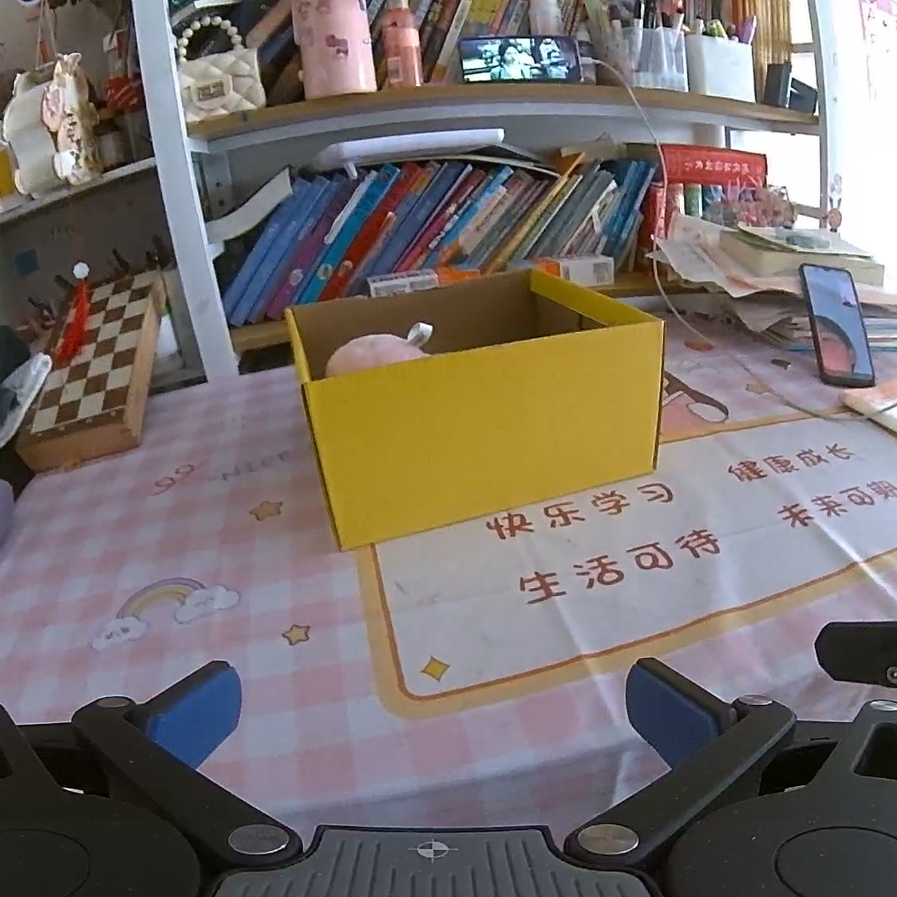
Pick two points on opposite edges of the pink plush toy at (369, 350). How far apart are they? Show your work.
Physical size ≈ 7.3 cm
Endpoints: (328, 359), (429, 338)
Size in the image = sqrt((429 - 328)^2 + (359 - 338)^2) = 103 px
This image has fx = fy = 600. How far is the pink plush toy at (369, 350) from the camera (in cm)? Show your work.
Depth = focal length * physical size / size in the image = 600 * 7.3 / 103 = 42.5 cm
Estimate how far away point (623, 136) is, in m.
0.831
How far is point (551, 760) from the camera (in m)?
0.248
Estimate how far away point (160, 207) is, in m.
0.814
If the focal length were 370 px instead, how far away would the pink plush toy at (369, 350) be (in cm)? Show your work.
Depth = focal length * physical size / size in the image = 370 * 7.3 / 103 = 26.2 cm
